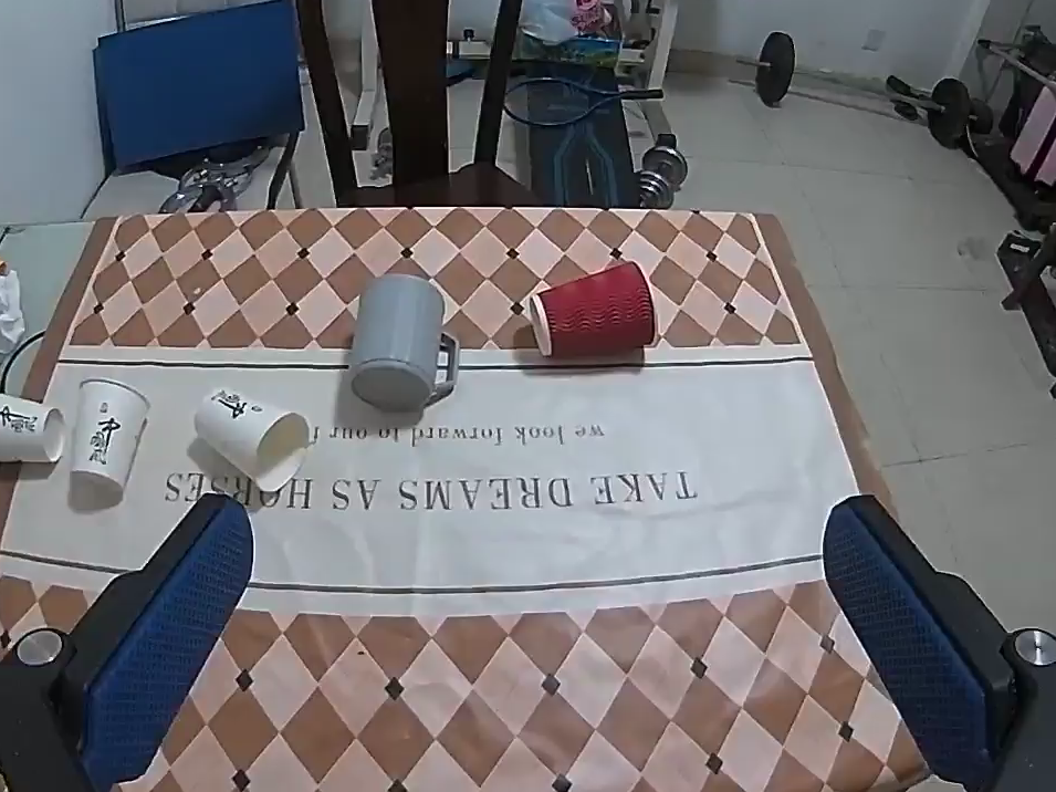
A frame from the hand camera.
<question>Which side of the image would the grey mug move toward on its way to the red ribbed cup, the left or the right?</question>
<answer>Right.</answer>
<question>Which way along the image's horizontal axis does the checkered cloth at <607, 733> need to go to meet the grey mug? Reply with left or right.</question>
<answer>Left.</answer>
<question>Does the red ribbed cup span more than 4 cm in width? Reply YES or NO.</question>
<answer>YES.</answer>
